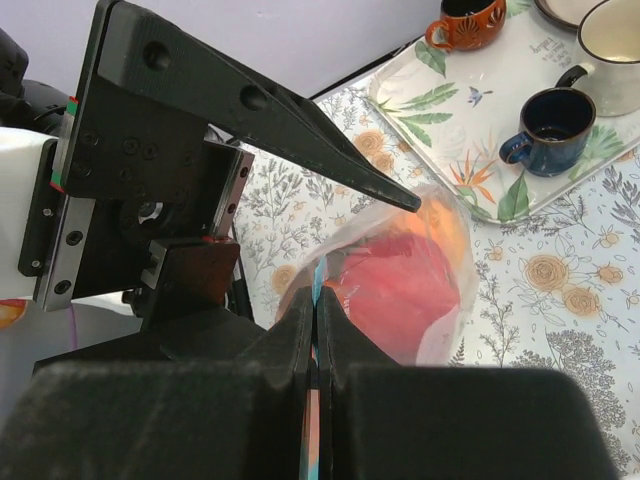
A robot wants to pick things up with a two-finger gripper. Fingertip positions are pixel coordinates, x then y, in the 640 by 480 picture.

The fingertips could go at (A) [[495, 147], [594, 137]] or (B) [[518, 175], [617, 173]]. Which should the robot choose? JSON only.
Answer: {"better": "A", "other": "slips"}

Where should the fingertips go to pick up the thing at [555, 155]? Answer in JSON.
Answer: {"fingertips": [[508, 136], [599, 137]]}

